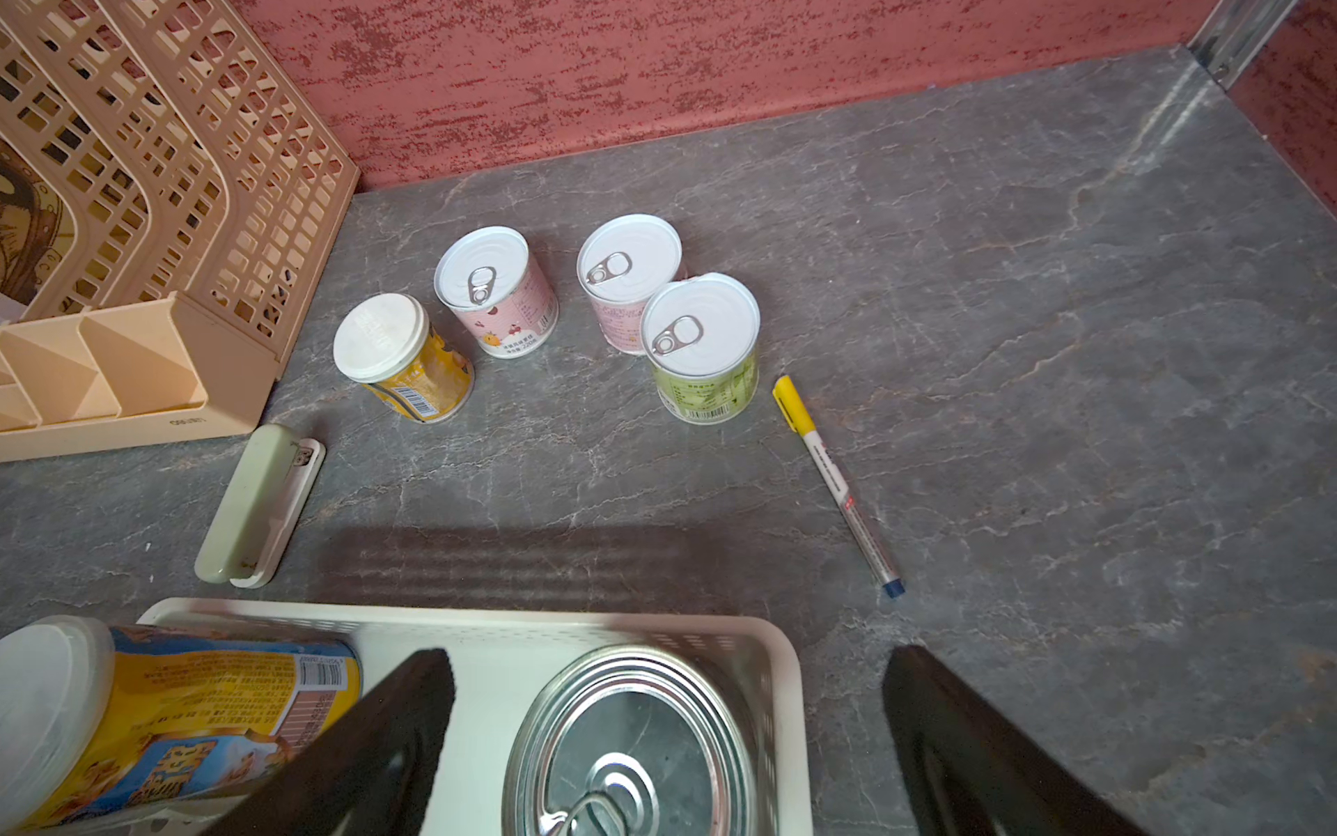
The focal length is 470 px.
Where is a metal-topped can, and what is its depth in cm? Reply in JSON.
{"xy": [702, 318], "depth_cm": 29.6}
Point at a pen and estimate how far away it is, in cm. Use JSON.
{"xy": [787, 396], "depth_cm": 31.8}
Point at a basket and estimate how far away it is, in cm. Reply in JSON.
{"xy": [202, 178], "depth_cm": 45.1}
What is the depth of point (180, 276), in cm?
42.6
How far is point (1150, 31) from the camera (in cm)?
42.6
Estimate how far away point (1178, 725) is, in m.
0.220
